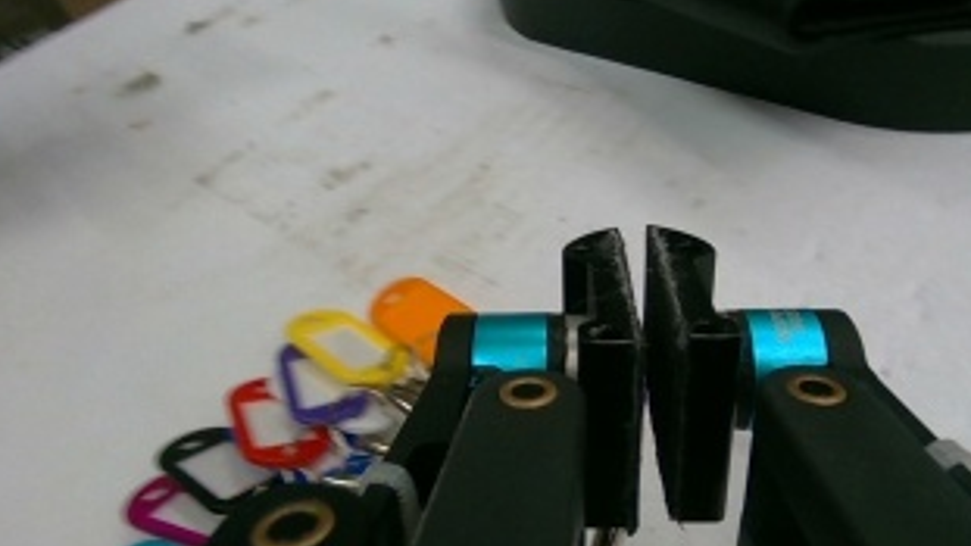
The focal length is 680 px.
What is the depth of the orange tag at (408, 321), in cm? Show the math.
True span ≈ 2.3 cm
Edges: (393, 343), (435, 285)
Span in the image = √((435 − 393)² + (343 − 285)²) = 72 px
Distance = focal length × true span / span in the image = 680 × 2.3 / 72 = 21.7 cm
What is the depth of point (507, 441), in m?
0.07
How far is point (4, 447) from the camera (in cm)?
21.6
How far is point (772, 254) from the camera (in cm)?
19.6
